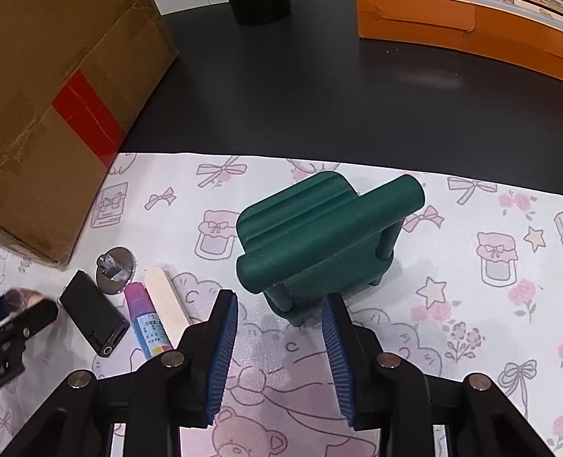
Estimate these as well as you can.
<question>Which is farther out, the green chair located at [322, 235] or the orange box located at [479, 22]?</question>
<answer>orange box</answer>
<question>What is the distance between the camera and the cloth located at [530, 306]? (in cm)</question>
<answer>14.3</answer>
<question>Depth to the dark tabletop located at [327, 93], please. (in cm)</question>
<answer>25.0</answer>
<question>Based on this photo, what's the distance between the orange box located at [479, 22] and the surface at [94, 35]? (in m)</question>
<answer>0.364</answer>
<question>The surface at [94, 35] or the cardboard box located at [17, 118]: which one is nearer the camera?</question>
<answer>cardboard box located at [17, 118]</answer>
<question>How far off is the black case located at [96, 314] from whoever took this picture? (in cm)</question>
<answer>18.5</answer>
